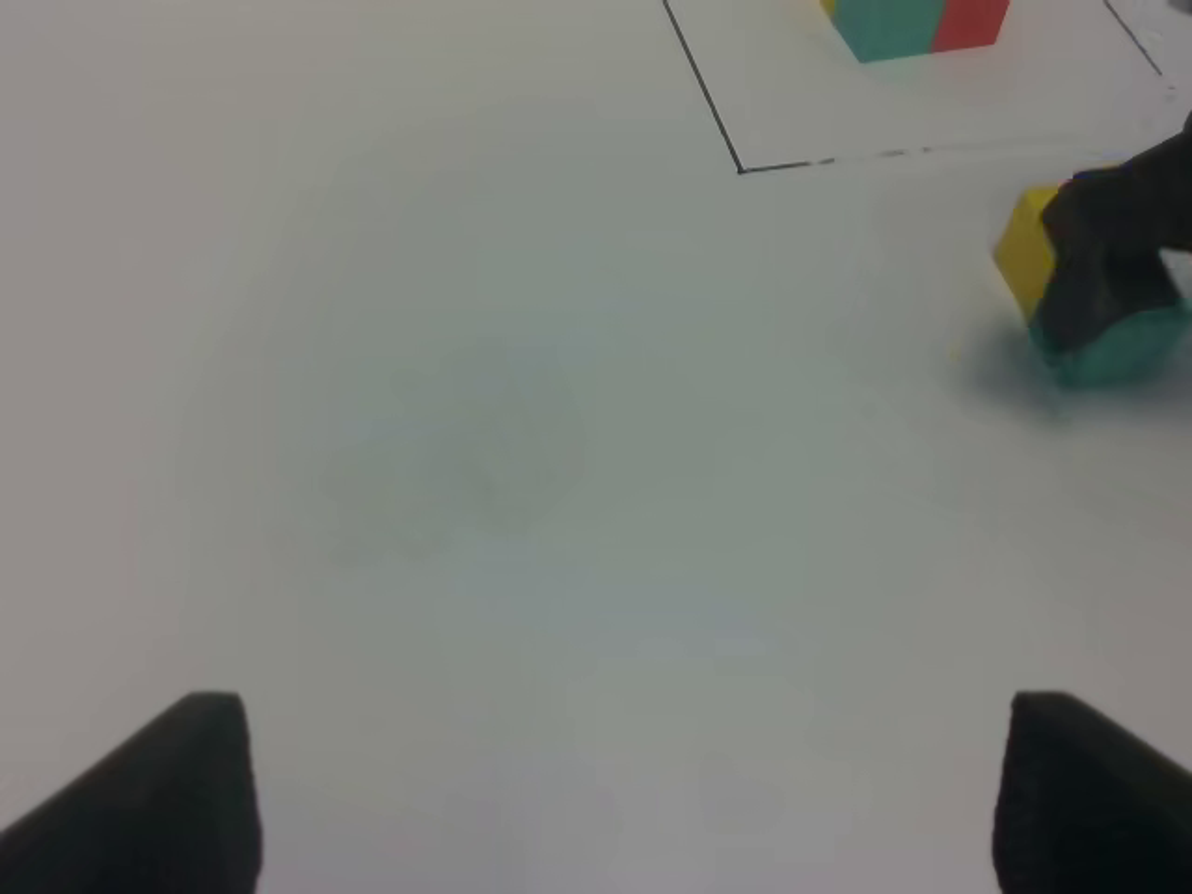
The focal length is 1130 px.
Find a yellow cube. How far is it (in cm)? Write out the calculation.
Location: (1025, 256)
Opposite edges: (1023, 315), (1027, 190)
Size in the image = √((1027 − 1023)² + (315 − 190)²) = 125 px
Actual size ≈ 5.2 cm
Distance = focal length × actual size ÷ size in the image = 1130 × 5.2 ÷ 125 = 47.0 cm
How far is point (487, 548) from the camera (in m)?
0.412
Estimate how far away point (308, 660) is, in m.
0.384
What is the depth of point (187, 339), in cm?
46.3
